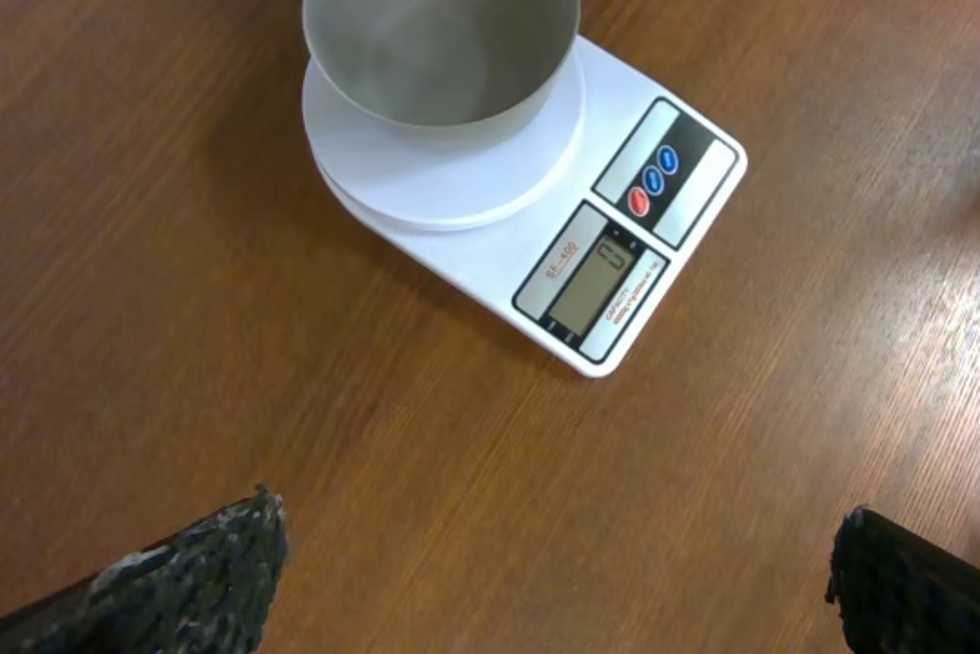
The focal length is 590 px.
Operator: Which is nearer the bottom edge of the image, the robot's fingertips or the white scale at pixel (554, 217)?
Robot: the robot's fingertips
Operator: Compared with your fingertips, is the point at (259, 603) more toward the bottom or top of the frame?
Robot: bottom
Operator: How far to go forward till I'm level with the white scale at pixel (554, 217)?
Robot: 22.5 centimeters
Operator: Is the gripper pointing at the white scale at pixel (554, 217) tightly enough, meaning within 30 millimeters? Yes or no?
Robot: yes
